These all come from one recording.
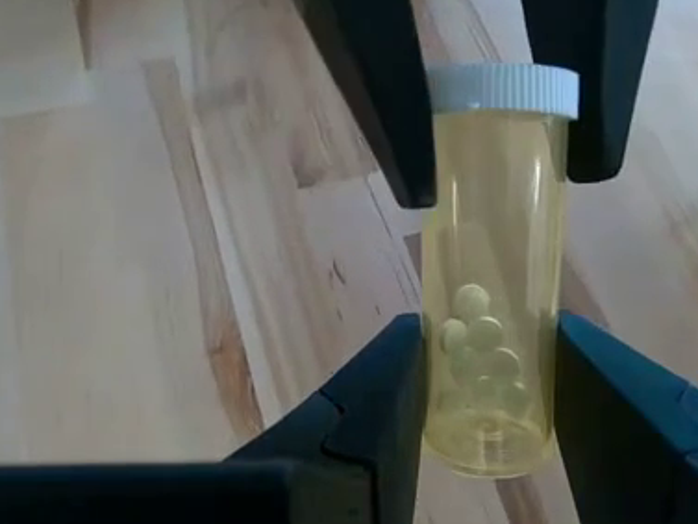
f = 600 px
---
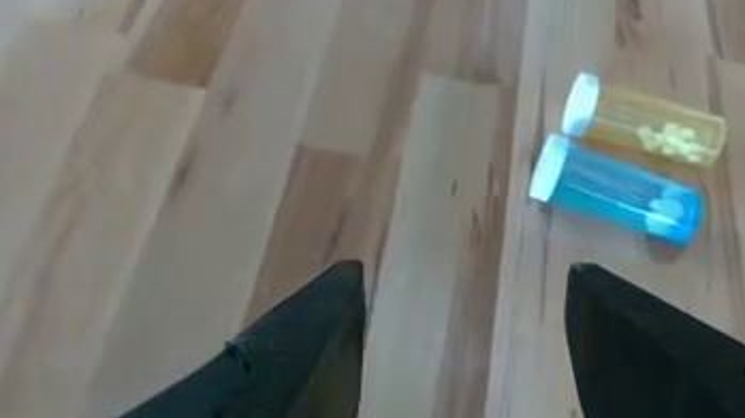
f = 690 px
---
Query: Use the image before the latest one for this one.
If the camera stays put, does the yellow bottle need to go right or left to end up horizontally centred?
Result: Left
